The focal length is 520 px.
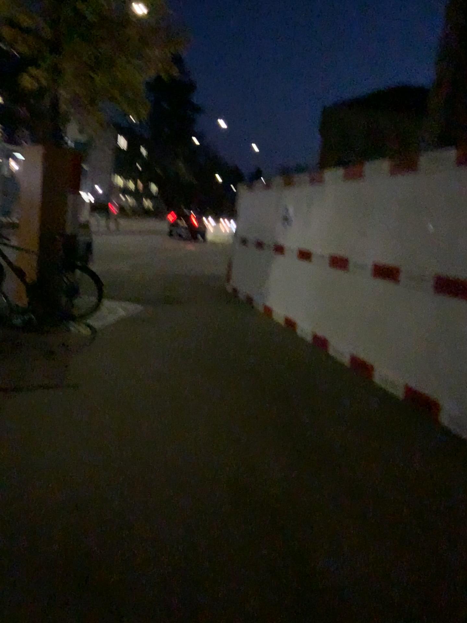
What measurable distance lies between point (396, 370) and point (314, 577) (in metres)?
2.86

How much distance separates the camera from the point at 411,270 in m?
4.56

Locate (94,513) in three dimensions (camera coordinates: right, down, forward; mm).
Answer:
(-627, 949, 2357)

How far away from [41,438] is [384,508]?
6.45ft

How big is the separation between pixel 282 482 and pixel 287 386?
1.77 metres

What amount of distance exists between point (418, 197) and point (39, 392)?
11.4 ft

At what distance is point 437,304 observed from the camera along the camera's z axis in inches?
164

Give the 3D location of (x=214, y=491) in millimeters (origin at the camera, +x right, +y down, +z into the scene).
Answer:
(-96, 960, 2664)

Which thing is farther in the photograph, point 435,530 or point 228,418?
point 228,418

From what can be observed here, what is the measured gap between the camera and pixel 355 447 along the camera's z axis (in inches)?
136

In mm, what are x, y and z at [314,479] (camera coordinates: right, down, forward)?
(460, 990, 2936)

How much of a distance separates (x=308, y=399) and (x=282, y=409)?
40 cm

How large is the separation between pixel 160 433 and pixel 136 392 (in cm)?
77

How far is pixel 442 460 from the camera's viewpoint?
11.2ft

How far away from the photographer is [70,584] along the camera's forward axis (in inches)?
74.3

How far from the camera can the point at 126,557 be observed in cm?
208

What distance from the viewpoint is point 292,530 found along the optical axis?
94.8 inches

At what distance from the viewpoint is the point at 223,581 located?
2021 mm

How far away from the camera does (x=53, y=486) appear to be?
255 centimetres
